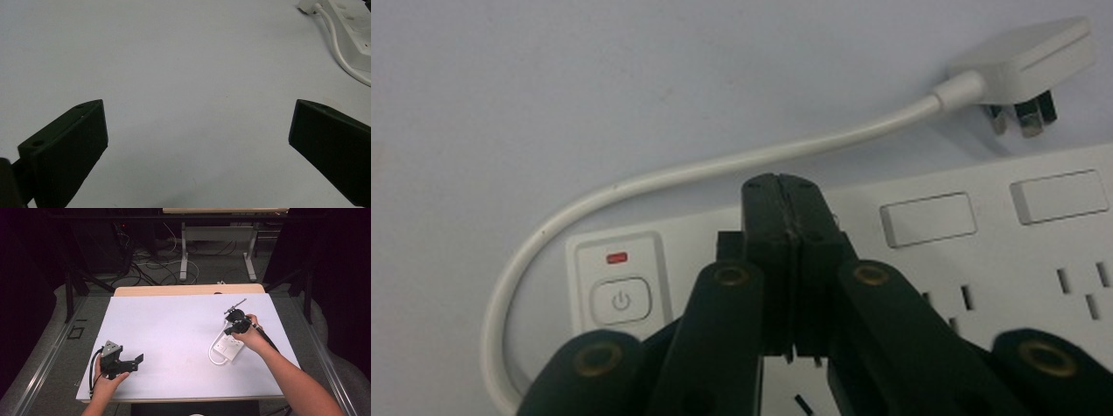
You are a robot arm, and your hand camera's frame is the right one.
Q1. The strip at <1010, 243> is how far from the camera?
A1. 13.4 cm

Q2. Measure the width of the power button at <620, 301> from the image.
A2. 1.9 cm

Q3. how far between the strip at <1010, 243> and the power button at <620, 301>
A3. 12.6 cm

